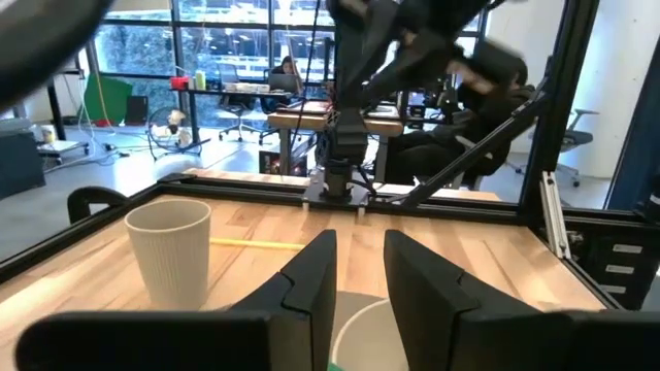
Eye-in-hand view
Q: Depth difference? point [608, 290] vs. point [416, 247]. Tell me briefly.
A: 21.3 in, approximately.
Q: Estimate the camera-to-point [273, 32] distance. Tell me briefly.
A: It's 159.0 in away.
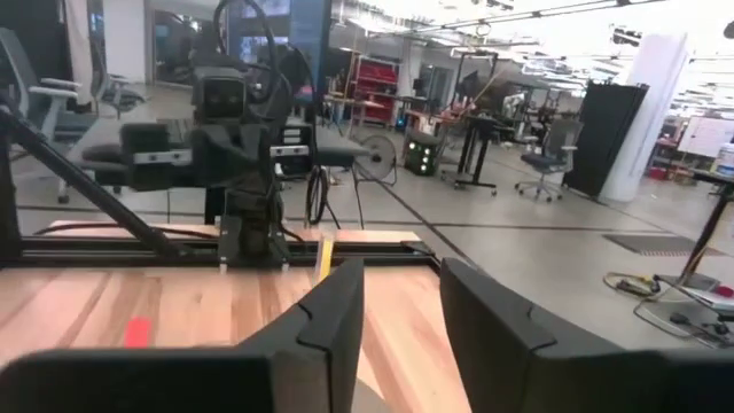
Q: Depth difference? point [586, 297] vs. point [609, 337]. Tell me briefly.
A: 16.3 in, approximately.
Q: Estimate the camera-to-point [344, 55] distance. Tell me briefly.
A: It's 195.4 in away.
